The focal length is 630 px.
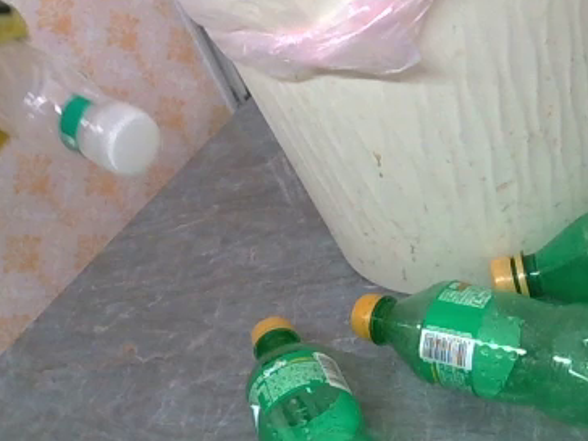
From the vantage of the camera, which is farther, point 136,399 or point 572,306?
point 136,399

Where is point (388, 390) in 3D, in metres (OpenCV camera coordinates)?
(0.059, 0.108, 0.400)

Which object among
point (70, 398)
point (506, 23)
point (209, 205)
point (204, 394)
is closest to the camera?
point (506, 23)

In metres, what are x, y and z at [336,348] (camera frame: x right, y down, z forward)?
(0.030, 0.091, 0.447)

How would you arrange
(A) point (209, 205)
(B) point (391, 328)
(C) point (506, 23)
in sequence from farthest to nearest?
1. (A) point (209, 205)
2. (B) point (391, 328)
3. (C) point (506, 23)

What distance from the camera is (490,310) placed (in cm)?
34.0

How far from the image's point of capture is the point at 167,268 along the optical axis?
62.2 cm

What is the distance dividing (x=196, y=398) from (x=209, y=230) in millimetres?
224

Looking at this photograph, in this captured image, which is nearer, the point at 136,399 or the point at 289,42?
the point at 289,42

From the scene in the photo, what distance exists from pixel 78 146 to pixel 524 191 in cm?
26.3

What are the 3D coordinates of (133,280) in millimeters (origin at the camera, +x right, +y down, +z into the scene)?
(-165, 61, 632)

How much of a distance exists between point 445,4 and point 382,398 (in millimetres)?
230

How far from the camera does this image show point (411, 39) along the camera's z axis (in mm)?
311

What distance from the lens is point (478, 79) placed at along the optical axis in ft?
1.10

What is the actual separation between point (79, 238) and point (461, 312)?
0.55m

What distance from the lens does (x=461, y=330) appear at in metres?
0.34

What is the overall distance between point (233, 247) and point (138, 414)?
191 millimetres

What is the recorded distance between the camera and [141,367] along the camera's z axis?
1.693 feet

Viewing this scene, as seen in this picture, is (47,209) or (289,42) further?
(47,209)

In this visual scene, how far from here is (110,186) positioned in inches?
31.58

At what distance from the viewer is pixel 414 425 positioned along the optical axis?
0.37 meters

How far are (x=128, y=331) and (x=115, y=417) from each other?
3.95 inches

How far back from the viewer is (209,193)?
712 millimetres
